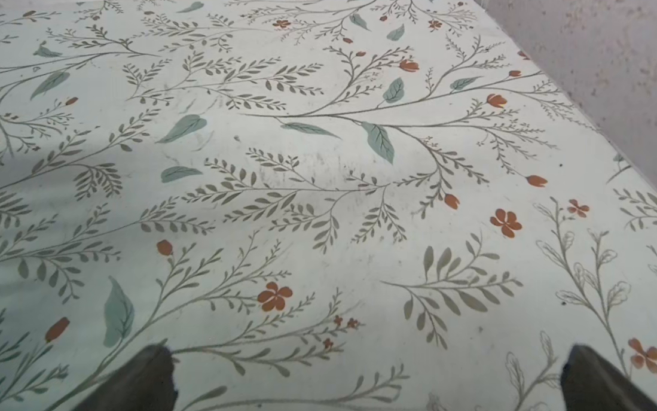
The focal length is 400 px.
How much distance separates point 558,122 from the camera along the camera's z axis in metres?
0.264

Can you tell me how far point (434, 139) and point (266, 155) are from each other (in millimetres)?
109

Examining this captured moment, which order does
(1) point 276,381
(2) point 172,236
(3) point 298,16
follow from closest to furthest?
(1) point 276,381, (2) point 172,236, (3) point 298,16

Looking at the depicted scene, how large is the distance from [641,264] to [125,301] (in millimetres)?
253

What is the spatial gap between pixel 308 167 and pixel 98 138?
0.451 feet

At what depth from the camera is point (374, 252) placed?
0.210m

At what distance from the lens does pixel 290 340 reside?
0.615 ft

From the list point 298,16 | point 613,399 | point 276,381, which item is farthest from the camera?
point 298,16

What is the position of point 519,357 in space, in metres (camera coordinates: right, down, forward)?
(0.083, 0.060, 0.177)

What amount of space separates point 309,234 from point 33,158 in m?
0.178

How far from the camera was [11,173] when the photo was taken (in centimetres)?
25.5

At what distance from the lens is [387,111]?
0.276 m

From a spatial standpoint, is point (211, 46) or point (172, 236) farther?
point (211, 46)

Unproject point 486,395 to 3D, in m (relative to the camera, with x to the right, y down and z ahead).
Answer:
(0.065, 0.070, 0.170)

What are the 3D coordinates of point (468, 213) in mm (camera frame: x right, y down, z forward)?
(80, 4, 222)

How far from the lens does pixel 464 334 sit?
18.4cm

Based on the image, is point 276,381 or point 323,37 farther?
point 323,37

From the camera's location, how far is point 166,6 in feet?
1.249

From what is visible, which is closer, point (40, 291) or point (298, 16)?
point (40, 291)

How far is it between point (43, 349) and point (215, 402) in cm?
7.8

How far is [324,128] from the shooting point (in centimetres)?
26.8

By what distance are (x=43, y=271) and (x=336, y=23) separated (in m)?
0.274

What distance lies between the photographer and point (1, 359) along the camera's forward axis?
0.191 meters
